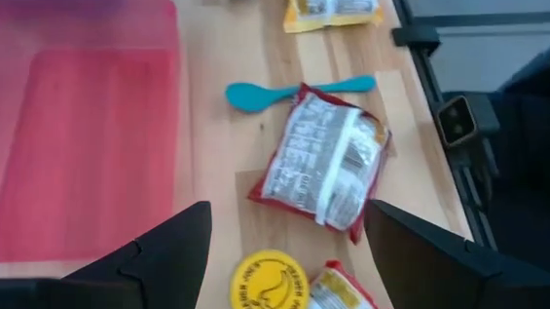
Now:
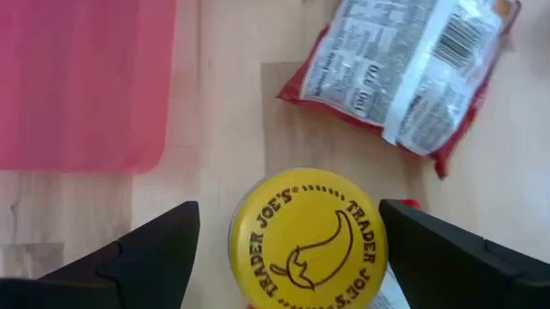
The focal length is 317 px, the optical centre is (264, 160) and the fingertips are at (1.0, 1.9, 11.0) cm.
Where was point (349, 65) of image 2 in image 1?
[291, 176]
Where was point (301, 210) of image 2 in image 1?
[264, 271]
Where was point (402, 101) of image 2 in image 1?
[324, 198]
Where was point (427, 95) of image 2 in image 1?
[340, 192]
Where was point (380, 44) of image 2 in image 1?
[308, 164]
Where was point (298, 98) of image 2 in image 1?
[260, 198]
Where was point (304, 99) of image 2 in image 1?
[264, 198]
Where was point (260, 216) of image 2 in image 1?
[244, 276]
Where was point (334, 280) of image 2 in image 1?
[282, 306]
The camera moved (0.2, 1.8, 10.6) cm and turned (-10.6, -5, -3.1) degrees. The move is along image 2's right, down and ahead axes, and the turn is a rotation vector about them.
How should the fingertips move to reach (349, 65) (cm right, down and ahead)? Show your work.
Same point in image 1: (291, 176)
Lens distortion: small
Corrected for the turn = (291, 176) rotated by (10.6, 5, 3.1) degrees = (320, 119)
Shift in y = 119 - 65 = 54 px
Pixels from centre = 119 - 160 = -41 px
Depth = (focal length × move down - pixels from centre × move ahead) / shift = (317 × 1.8 - (-41) × 10.6) / 54 = (570.6 - (-434.6)) / 54 = 1005.2 / 54 = 18.6 cm
Right of the camera = (x - centre x) × depth / focal length = (349 - 264) × 18.6 / 317 = 5.0 cm
Down from the camera = (y - centre y) × depth / focal length = (65 - 160) × 18.6 / 317 = -5.6 cm
Offset = (right, down, depth) - fingertips = (5.0, -5.6, 18.6) - (1.0, 1.9, 11.0) = (4.0, -7.5, 7.6) cm
Would the fingertips close on that exact spot? no
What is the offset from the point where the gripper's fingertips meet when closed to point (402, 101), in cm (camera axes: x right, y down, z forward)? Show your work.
Same point in image 1: (324, 198)
Lens distortion: small
Corrected for the turn = (324, 198) rotated by (10.6, 5, 3.1) degrees = (352, 143)
Shift in x = 352 - 402 = -50 px
Pixels from centre = 352 - 264 = 88 px
Depth = (focal length × move right - pixels from centre × move ahead) / shift = (317 × 0.2 - 88 × 10.6) / (-50) = (63.4 - 932.8) / (-50) = -869.4 / (-50) = 17.4 cm
Right of the camera = (x - centre x) × depth / focal length = (402 - 264) × 17.4 / 317 = 7.6 cm
Down from the camera = (y - centre y) × depth / focal length = (101 - 160) × 17.4 / 317 = -3.2 cm
Offset = (right, down, depth) - fingertips = (7.6, -3.2, 17.4) - (1.0, 1.9, 11.0) = (6.6, -5.1, 6.4) cm
Would the fingertips close on that exact spot? no
